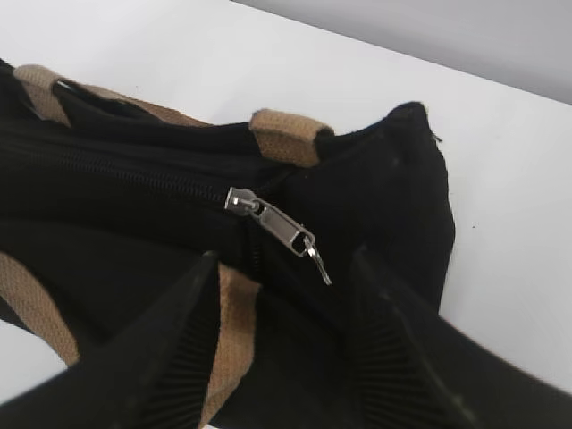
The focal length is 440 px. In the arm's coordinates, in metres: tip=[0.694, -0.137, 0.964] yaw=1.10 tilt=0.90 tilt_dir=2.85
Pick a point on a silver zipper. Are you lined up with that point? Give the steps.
Silver zipper: pixel (267, 219)
Spot straight below the gripper: (342, 358)
Error right in the picture: about -0.005 m
Error up in the picture: about 0.023 m
Picture right, in the arm's axes = (cos(yaw), sin(yaw)) = (cos(1.10), sin(1.10)) = (0.454, 0.891)
Picture up, in the arm's axes = (-sin(yaw), cos(yaw)) = (-0.891, 0.454)
Move = error right * picture right + error up * picture up = -0.005 * (0.454, 0.891) + 0.023 * (-0.891, 0.454) = (-0.023, 0.006) m
Goal = tip + move = (0.694, -0.137) + (-0.023, 0.006) = (0.671, -0.131) m
Length of the move = sqrt((-0.023)^2 + 0.006^2) = 0.024 m
Lined up (within 0.02 m)? 0.024 >= 0.02, so no
